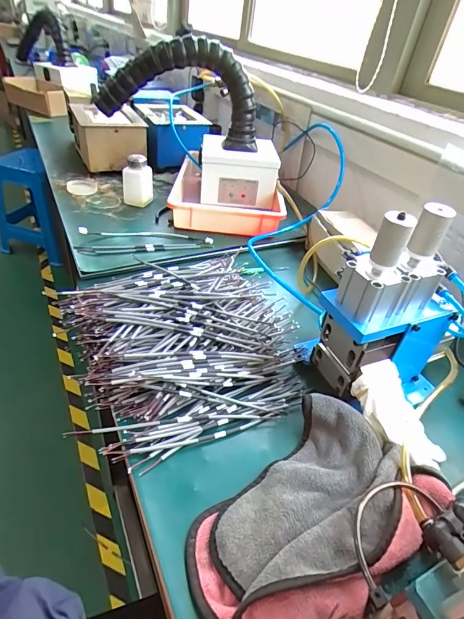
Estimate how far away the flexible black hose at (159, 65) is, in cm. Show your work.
Edges: (94, 97), (256, 141)
Physical span ~ 36.3 cm
Apparent span = sqrt((256 - 94)**2 + (141 - 97)**2) = 168 px
Focal length ~ 370 px
Depth = focal length * physical span / apparent span = 370 * 36.3 / 168 = 79.9 cm
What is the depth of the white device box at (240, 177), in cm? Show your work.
Edges: (201, 168), (279, 168)
Physical span ~ 19.1 cm
Apparent span = 279 - 201 = 78 px
Depth = focal length * physical span / apparent span = 370 * 19.1 / 78 = 90.6 cm
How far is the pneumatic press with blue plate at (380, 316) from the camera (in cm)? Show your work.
Edges: (447, 205), (343, 396)
Physical span ~ 27.1 cm
Apparent span = sqrt((447 - 343)**2 + (396 - 205)**2) = 217 px
Depth = focal length * physical span / apparent span = 370 * 27.1 / 217 = 46.2 cm
